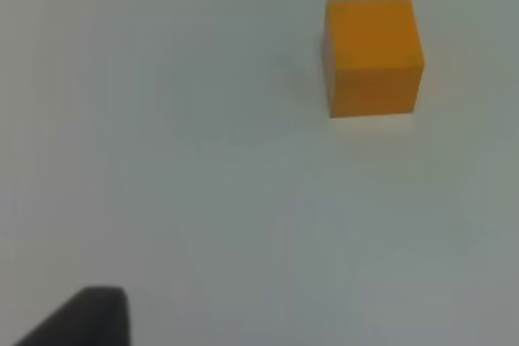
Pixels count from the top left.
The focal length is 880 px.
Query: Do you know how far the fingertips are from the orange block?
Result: 10.5 inches
